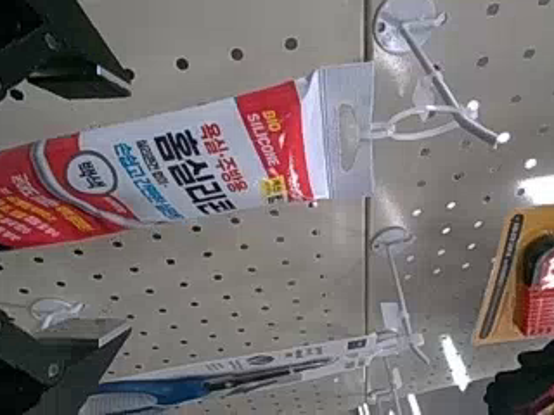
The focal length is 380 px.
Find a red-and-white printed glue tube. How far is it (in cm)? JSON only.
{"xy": [227, 156], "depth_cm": 12.2}
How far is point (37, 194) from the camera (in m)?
0.120
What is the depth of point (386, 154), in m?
0.257
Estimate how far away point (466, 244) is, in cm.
33.8
